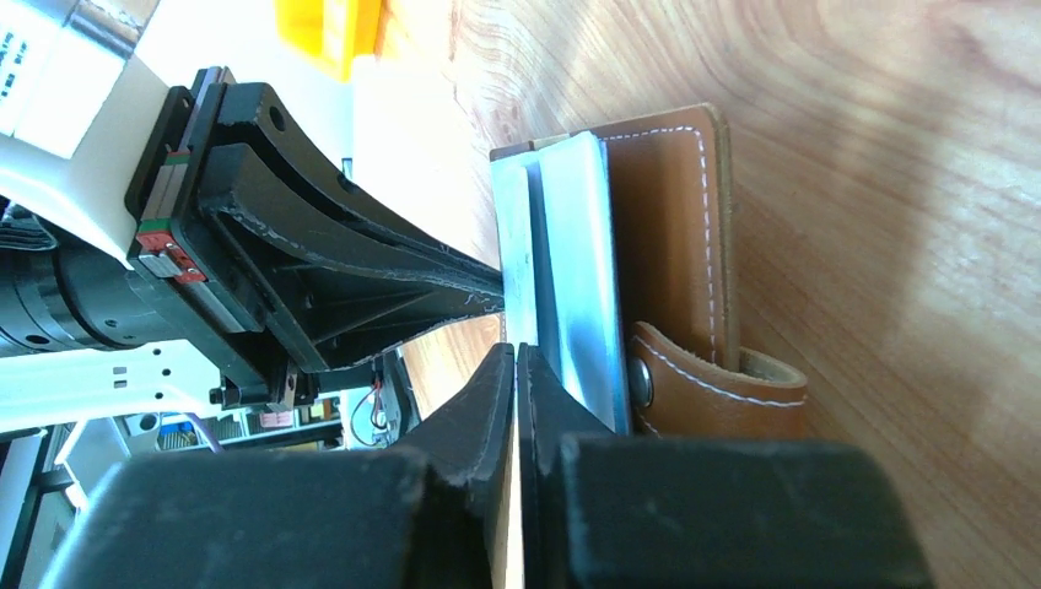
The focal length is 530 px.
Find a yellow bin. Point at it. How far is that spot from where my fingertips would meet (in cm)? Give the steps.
Where the fingertips would meet: at (494, 355), depth ≈ 14.9 cm
Yellow bin: at (327, 27), depth ≈ 41.8 cm
Ahead = object depth − fingertip depth = 41.8 − 14.9 = 26.9 cm
Right of the fingertips ≈ -14.4 cm
Down from the fingertips ≈ -22.9 cm
Total distance = √(ahead² + right² + down²) = √(26.9² + (-14.4)² + (-22.9)²) = 38.1 cm
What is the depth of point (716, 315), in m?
0.101
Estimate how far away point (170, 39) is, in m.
0.543
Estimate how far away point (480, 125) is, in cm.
25.2
